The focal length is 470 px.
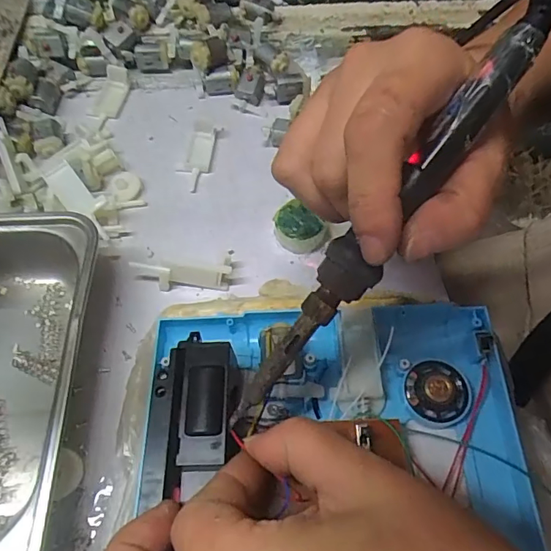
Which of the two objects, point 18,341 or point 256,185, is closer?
point 18,341

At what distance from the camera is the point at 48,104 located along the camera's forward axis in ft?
1.161

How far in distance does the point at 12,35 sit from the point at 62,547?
1.185ft

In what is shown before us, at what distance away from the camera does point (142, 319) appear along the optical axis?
0.919 feet

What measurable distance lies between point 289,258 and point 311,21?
0.233 meters

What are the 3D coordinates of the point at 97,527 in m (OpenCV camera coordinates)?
(-0.085, 0.120, 0.225)

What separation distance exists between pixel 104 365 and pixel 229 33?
27.7 centimetres

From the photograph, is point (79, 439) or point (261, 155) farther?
point (261, 155)

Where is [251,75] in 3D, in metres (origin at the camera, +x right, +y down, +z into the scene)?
(-0.019, -0.155, 0.365)

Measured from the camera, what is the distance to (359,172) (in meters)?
0.153

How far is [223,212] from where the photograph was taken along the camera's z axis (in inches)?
12.63

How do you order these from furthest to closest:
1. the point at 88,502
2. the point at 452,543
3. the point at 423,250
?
the point at 88,502, the point at 423,250, the point at 452,543

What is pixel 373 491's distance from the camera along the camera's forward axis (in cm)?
14.4

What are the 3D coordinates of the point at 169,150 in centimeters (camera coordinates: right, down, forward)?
(-7.8, -9.2, 34.6)

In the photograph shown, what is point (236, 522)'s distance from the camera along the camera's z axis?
5.37 inches

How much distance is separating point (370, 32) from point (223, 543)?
0.412m

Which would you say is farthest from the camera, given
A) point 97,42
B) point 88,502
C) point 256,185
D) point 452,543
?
point 97,42

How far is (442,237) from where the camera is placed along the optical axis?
0.552 ft

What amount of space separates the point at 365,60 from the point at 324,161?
0.137 ft

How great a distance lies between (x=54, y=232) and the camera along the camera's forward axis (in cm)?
26.3

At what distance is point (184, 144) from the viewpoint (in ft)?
1.142

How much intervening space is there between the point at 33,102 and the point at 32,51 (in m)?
0.049

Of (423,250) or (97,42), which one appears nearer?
(423,250)
